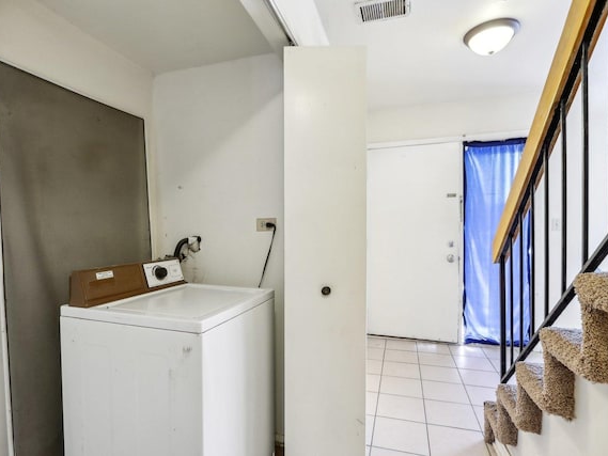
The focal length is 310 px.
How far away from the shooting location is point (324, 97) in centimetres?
142

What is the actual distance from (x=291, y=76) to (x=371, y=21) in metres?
0.95

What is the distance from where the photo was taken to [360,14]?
1.89 m

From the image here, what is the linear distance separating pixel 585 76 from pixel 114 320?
183cm

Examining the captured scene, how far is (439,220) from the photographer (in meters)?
3.27

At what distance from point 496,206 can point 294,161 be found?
2611mm

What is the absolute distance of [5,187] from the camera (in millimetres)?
1319

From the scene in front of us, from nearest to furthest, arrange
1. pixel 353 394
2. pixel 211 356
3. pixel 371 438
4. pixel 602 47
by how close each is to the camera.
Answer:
pixel 211 356 → pixel 353 394 → pixel 371 438 → pixel 602 47

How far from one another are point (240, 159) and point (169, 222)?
680 millimetres

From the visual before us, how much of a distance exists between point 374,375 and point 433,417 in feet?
1.95

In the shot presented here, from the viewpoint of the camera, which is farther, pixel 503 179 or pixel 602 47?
pixel 503 179

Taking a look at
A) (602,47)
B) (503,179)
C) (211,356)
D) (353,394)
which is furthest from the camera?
(503,179)

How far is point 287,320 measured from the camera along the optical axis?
4.78ft

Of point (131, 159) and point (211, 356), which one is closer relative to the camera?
point (211, 356)

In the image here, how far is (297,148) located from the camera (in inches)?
56.5

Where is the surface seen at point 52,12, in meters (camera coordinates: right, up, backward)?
(-1.26, 1.08, -1.50)

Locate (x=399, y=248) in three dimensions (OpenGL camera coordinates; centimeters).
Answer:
(104, -23, -341)

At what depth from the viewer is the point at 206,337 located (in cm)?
115

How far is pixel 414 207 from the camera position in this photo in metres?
3.35

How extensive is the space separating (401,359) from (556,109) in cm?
242

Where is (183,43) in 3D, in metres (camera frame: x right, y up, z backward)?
(-0.71, 1.08, -1.77)

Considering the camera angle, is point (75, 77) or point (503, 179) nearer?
point (75, 77)

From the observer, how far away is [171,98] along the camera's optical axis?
2.07 meters
